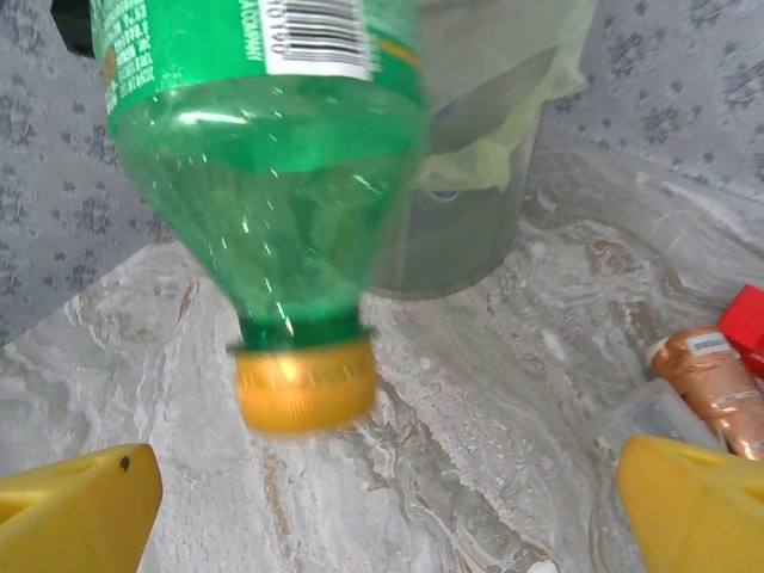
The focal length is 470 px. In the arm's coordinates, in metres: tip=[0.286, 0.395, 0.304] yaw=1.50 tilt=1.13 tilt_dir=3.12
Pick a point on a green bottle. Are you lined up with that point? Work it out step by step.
Green bottle: pixel (269, 154)
Where the gripper would land, going straight down: below the image
Error right in the image ~ -0.012 m
Error up in the image ~ 0.033 m
Image right, in the arm's axes = (cos(yaw), sin(yaw)) = (cos(1.50), sin(1.50)) = (0.071, 0.997)
Image up, in the arm's axes = (-sin(yaw), cos(yaw)) = (-0.997, 0.071)
Move = error right * image right + error up * image up = -0.012 * (0.071, 0.997) + 0.033 * (-0.997, 0.071) = (-0.034, -0.010) m
New position = tip + move = (0.286, 0.395) + (-0.034, -0.010) = (0.252, 0.385) m
Distance to move = sqrt((-0.034)**2 + (-0.010)**2) = 0.035 m
Lined up (within 0.02 m)? 0.035 >= 0.02, so no
